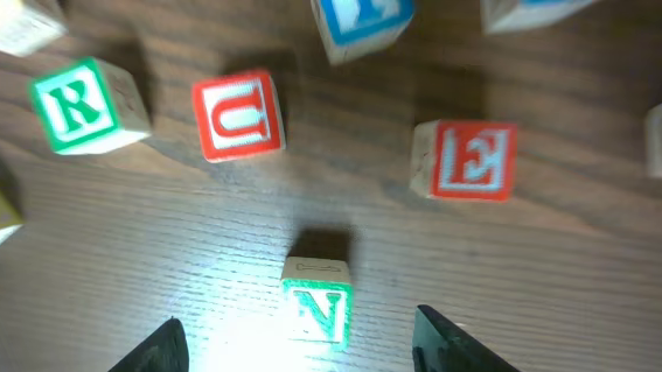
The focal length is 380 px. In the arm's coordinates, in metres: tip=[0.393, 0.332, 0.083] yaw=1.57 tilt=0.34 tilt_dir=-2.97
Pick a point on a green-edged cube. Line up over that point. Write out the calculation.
Green-edged cube: at (318, 287)
Spot straight below the gripper: (298, 280)
Error right in the image ≈ 0.008 m
Error up in the image ≈ -0.002 m
Image right, in the arm's axes = (cos(yaw), sin(yaw)) = (cos(1.57), sin(1.57)) = (0.001, 1.000)
Image up, in the arm's axes = (-sin(yaw), cos(yaw)) = (-1.000, 0.001)
Move = error right * image right + error up * image up = 0.008 * (0.001, 1.000) + (-0.002) * (-1.000, 0.001) = (0.002, 0.008) m
Target = tip + move = (0.393, 0.332) + (0.002, 0.008) = (0.395, 0.340) m
Length of the move = sqrt(0.002^2 + 0.008^2) = 0.008 m
Lined up before the move (within 0.02 m)? 0.008 < 0.02, so yes
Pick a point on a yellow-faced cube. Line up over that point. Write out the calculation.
Yellow-faced cube: at (14, 27)
Spot straight below the gripper: (298, 280)
Error right in the image ≈ -0.115 m
Error up in the image ≈ 0.102 m
Image right, in the arm's axes = (cos(yaw), sin(yaw)) = (cos(1.57), sin(1.57)) = (0.001, 1.000)
Image up, in the arm's axes = (-sin(yaw), cos(yaw)) = (-1.000, 0.001)
Move = error right * image right + error up * image up = -0.115 * (0.001, 1.000) + 0.102 * (-1.000, 0.001) = (-0.102, -0.115) m
Target = tip + move = (0.393, 0.332) + (-0.102, -0.115) = (0.291, 0.217) m
Length of the move = sqrt((-0.102)^2 + (-0.115)^2) = 0.154 m
Lined up before the move (within 0.02 m)? 0.154 >= 0.02, so no
